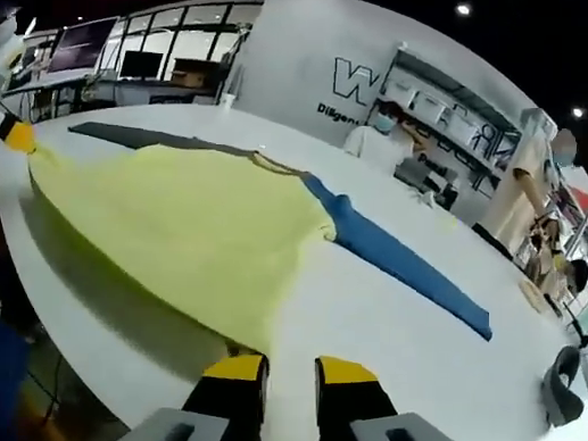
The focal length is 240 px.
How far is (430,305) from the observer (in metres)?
0.270

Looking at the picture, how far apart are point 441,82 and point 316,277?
2.726 m

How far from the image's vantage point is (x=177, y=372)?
0.107 meters

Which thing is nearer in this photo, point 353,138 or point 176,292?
point 176,292

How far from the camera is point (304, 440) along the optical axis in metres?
0.096

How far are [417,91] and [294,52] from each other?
1.512 meters

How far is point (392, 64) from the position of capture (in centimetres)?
209.2

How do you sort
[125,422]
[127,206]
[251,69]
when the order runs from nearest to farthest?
1. [125,422]
2. [127,206]
3. [251,69]

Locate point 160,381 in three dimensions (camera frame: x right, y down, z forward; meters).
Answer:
(-0.075, 0.088, 0.097)

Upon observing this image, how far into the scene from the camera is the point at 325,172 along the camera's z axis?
60.8 cm

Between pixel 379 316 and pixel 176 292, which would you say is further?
pixel 379 316

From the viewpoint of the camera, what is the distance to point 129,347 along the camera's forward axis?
4.13 inches

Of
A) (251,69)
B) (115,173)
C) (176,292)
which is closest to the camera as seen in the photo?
(176,292)

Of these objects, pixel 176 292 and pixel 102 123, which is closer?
pixel 176 292

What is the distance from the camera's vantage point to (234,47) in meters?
2.263

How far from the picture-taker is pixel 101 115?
1.675ft

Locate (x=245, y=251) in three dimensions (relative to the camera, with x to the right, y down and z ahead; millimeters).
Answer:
(-45, 29, 218)

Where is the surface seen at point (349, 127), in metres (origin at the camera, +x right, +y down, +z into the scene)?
(0.657, -1.106, 2.656)

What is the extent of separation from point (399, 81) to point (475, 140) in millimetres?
1274

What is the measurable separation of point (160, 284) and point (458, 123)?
8.095 ft

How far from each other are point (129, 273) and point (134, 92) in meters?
2.699

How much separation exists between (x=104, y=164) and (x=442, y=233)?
31.58 inches

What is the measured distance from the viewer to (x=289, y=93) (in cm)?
264.9
